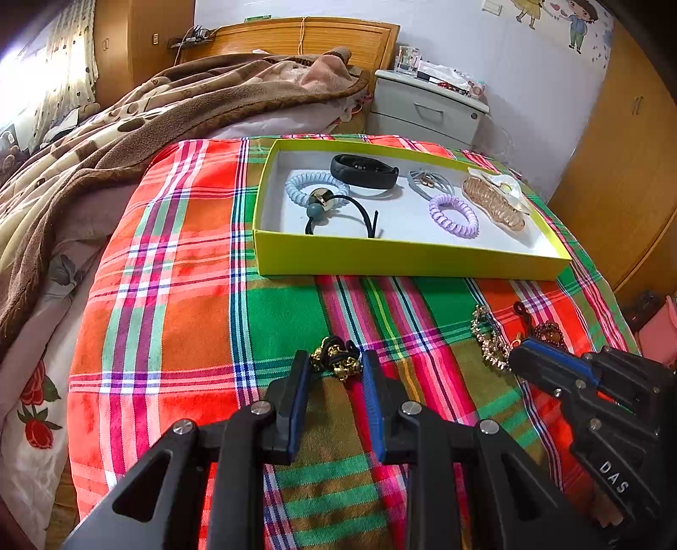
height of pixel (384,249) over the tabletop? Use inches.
1.0 inches.
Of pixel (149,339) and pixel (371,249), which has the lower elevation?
Pixel (149,339).
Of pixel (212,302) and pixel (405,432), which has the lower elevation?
Pixel (212,302).
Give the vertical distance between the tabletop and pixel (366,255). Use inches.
0.8 inches.
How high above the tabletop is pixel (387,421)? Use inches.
1.7 inches.
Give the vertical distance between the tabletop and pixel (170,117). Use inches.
0.7 inches.
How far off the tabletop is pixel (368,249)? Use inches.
1.0 inches.
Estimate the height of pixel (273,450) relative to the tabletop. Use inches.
1.6 inches.
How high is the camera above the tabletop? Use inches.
4.8 inches.
